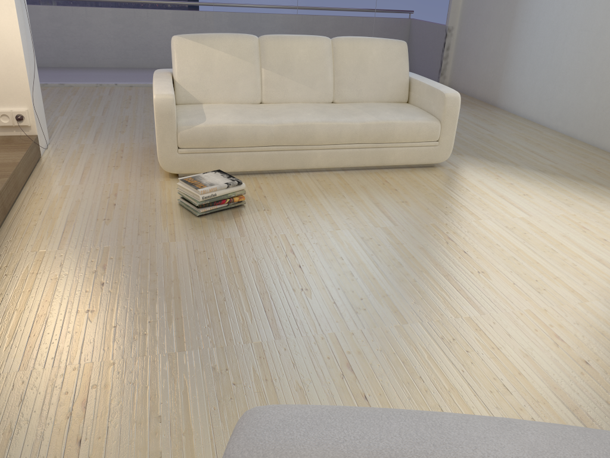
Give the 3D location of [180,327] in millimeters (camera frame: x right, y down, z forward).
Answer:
(-489, 388, 2078)

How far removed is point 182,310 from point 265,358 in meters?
0.46

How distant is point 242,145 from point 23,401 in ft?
7.30

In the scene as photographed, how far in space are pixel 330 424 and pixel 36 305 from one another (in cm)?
195

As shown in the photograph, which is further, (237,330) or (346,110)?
(346,110)

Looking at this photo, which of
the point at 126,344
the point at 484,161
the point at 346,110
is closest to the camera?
the point at 126,344

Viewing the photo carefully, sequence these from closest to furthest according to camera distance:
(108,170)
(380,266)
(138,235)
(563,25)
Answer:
(380,266)
(138,235)
(108,170)
(563,25)

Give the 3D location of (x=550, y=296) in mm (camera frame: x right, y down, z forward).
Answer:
(1128, 308, 2430)

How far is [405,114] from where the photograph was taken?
12.9ft

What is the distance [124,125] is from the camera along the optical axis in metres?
4.67

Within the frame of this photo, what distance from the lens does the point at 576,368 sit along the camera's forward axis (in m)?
1.97

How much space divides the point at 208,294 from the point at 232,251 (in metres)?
0.41

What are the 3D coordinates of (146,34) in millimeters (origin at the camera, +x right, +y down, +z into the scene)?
(-2096, -2578, 7002)

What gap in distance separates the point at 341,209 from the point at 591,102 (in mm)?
3047

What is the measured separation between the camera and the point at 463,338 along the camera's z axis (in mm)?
2107

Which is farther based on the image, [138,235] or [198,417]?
[138,235]

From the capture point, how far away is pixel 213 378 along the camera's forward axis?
1830 mm

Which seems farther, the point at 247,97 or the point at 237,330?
the point at 247,97

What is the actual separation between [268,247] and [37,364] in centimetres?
121

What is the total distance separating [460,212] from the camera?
3.27 m

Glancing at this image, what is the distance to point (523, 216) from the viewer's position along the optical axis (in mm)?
3256

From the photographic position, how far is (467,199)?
3.47 m

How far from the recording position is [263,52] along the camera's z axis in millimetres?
3979
